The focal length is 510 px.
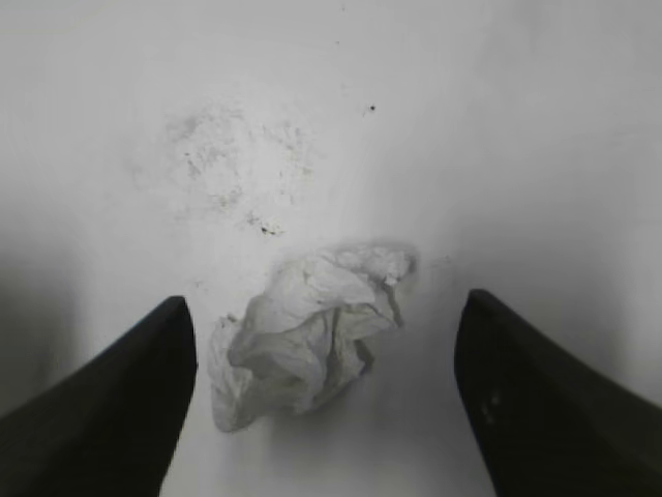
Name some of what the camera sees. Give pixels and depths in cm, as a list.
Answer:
- wad [305,337]: 16.3 cm

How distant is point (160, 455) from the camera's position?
99 mm

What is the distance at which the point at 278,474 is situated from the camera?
0.181 m

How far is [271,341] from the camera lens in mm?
161

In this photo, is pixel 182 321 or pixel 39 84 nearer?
pixel 182 321

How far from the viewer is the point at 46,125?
18.7 centimetres

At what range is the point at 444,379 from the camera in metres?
0.177

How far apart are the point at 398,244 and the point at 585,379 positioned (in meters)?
0.099

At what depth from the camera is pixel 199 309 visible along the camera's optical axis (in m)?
0.182

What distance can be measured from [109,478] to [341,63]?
14.7 cm

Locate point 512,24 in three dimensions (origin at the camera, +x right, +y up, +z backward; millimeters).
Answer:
(62, 71, -177)

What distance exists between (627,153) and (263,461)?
16.5 centimetres

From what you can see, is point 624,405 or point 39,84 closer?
point 624,405

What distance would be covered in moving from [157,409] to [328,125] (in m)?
0.114

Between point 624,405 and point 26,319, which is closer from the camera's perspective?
point 624,405

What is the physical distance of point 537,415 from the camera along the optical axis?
0.082 m

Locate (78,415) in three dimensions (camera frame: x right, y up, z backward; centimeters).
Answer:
(-3.6, -2.6, -7.3)

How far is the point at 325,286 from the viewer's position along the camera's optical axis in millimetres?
167
